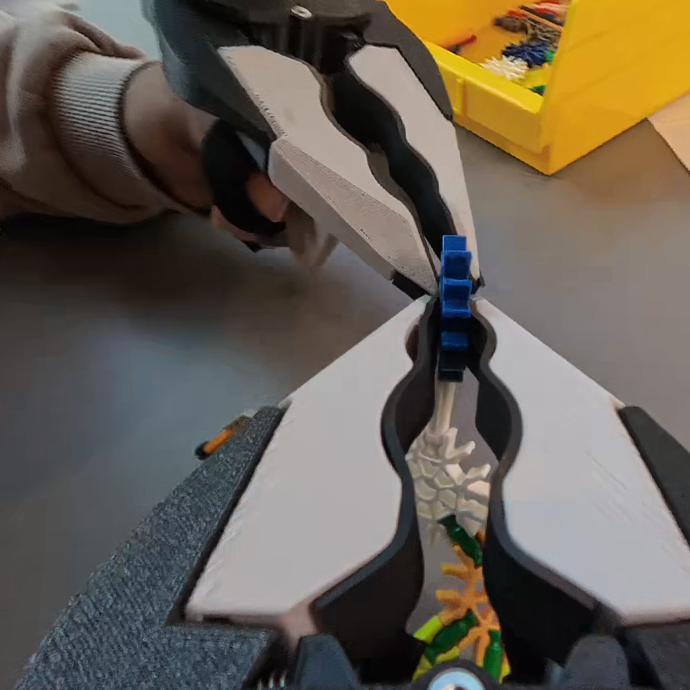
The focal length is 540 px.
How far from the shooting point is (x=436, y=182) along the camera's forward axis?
0.163 m

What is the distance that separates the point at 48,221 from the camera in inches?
15.13

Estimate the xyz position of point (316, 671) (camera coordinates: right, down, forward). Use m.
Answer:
(-0.002, 0.035, 0.058)

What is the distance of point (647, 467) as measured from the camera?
0.075m

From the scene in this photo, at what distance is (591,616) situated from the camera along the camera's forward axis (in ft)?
0.192

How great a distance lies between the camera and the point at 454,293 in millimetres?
124

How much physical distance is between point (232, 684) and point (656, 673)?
0.045 m

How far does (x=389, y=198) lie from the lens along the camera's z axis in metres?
0.155

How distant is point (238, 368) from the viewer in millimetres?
272

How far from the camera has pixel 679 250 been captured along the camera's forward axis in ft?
0.837

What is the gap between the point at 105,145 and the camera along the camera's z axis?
284 mm

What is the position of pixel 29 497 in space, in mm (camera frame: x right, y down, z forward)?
(-123, 63, 253)

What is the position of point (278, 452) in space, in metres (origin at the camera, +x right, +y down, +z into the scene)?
(-0.009, 0.017, 0.090)
